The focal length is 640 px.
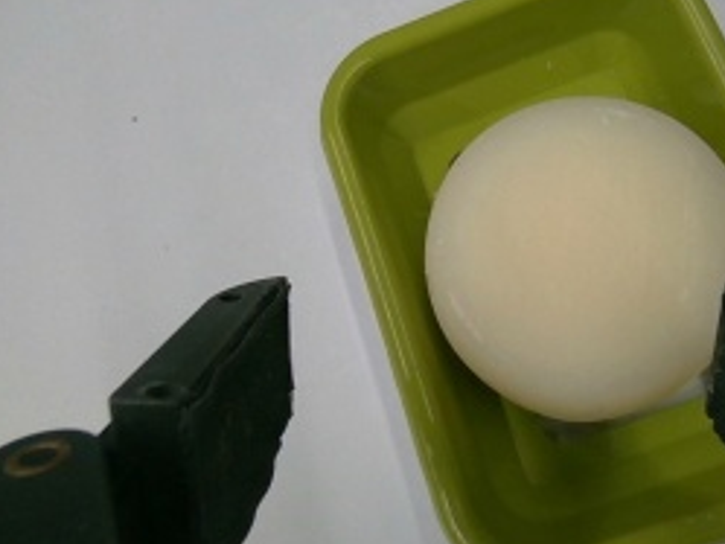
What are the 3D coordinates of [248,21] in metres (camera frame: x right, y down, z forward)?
(-0.036, -0.081, 0.209)

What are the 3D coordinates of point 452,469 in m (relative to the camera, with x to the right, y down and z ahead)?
(0.018, 0.040, 0.126)

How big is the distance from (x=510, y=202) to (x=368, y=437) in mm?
78

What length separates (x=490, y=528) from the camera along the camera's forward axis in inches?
4.88

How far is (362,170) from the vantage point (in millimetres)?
148

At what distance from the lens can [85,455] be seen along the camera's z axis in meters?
0.067

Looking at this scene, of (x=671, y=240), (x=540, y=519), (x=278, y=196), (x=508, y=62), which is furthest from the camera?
(x=278, y=196)

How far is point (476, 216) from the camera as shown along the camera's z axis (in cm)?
12.8

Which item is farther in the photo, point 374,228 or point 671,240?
point 374,228

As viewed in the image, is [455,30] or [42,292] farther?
[42,292]

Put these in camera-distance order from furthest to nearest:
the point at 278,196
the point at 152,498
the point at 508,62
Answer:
1. the point at 278,196
2. the point at 508,62
3. the point at 152,498

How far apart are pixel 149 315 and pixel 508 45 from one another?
127 mm

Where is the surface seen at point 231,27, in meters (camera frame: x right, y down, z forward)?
(-0.042, -0.079, 0.211)

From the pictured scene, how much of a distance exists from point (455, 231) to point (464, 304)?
0.015m

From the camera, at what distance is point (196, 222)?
19.8 centimetres

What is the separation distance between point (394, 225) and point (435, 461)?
54 mm

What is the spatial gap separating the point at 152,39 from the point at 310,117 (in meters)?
0.066

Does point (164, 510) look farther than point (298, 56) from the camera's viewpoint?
No

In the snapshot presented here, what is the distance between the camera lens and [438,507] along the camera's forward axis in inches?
4.96

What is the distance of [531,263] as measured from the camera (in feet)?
0.391

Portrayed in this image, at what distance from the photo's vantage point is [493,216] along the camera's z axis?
12.5cm

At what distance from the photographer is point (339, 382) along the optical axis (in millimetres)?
174
